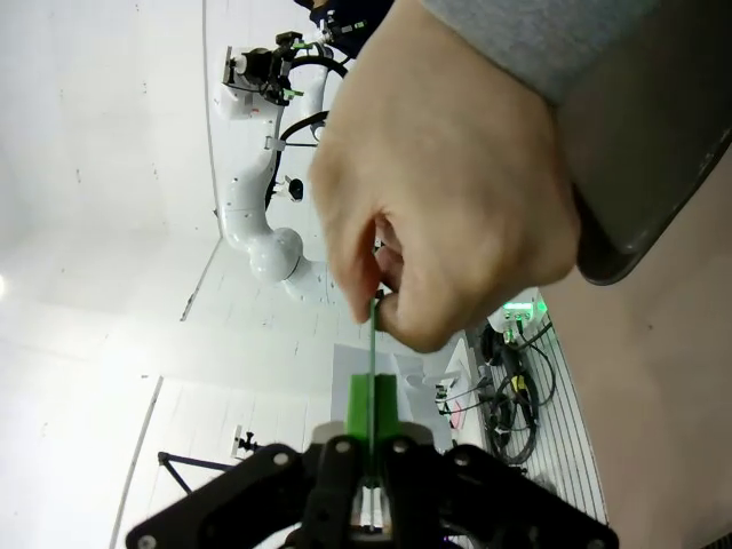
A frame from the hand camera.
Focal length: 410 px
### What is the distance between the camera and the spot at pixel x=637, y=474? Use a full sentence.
The range from the camera to the spot at pixel x=637, y=474 is 1.2 feet.

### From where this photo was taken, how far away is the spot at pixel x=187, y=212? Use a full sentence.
The spot at pixel x=187, y=212 lies at roughly 11.6 feet from the camera.

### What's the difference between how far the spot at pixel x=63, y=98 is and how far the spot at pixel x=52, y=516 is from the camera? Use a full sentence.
Along the viewing axis, the spot at pixel x=63, y=98 lies beyond the spot at pixel x=52, y=516 by 2.9 feet.

